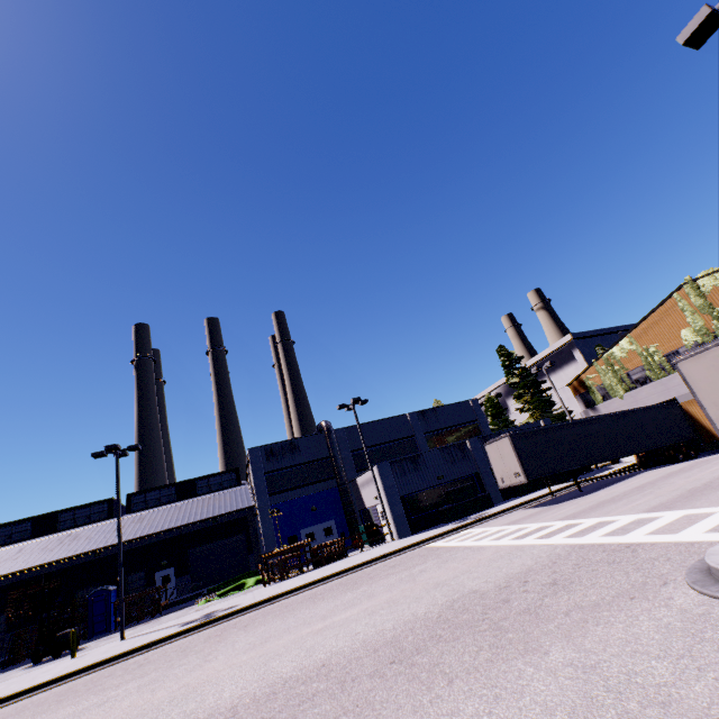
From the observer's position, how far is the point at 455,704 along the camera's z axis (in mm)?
4691

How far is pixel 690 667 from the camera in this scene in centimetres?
401

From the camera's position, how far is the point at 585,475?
2875 cm

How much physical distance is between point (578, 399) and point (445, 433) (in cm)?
1273

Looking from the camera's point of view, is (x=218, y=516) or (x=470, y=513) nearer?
(x=470, y=513)

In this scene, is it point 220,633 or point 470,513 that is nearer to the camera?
point 220,633

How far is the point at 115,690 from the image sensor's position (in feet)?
34.6

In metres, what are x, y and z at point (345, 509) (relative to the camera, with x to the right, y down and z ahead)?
(-1.19, 12.73, 30.52)

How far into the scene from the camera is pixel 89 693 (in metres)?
11.1

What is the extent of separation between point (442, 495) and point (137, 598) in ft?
76.4

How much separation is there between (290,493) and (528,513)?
19.3m

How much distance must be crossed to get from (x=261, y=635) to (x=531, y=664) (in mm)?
9640

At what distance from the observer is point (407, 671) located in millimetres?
6020

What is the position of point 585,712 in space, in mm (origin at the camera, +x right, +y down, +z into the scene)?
(2417, 3772, 3838)

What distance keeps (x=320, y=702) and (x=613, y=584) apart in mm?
5703

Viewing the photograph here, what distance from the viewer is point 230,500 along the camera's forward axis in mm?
33031

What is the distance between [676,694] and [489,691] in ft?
6.88

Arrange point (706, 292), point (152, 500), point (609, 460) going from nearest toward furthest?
point (609, 460) < point (706, 292) < point (152, 500)

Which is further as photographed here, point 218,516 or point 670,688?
point 218,516

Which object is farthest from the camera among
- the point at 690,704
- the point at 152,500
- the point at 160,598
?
the point at 152,500

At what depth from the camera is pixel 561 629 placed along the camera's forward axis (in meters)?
5.77

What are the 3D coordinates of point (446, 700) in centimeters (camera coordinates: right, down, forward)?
(117, 460, 485)

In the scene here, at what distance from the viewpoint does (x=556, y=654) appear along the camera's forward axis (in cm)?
511
